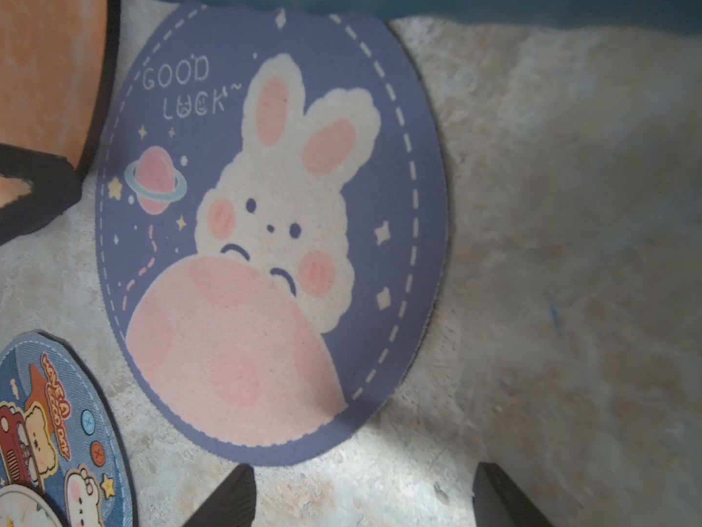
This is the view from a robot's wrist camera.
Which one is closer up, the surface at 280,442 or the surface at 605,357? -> The surface at 605,357.
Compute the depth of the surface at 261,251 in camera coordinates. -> 13.2 cm.
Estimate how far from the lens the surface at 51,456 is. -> 21.4 cm.
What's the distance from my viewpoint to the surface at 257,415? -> 13.3 cm.
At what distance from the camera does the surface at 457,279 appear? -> 9.7 cm.
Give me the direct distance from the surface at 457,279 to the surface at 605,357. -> 4.2 cm.
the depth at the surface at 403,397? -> 10.5 cm.
